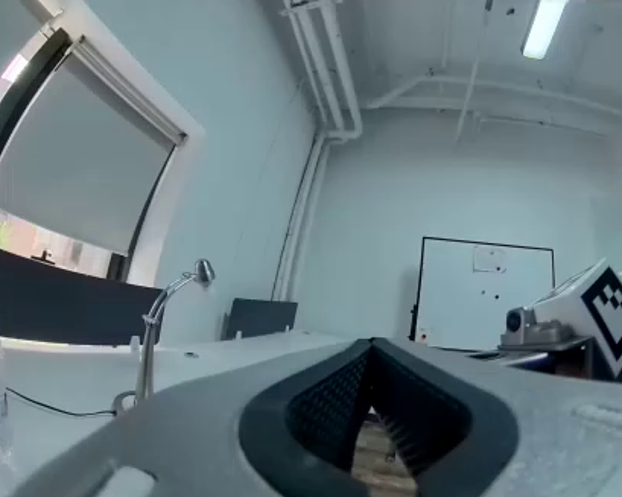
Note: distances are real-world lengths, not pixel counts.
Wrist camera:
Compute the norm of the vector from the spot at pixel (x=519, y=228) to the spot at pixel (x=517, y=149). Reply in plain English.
A string stretched from the spot at pixel (x=519, y=228) to the spot at pixel (x=517, y=149) would measure 3.4 ft.
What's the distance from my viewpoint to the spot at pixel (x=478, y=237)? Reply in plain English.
The spot at pixel (x=478, y=237) is at a depth of 5.9 ft.
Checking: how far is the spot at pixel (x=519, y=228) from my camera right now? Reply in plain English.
The camera depth at the spot at pixel (x=519, y=228) is 5.3 ft.
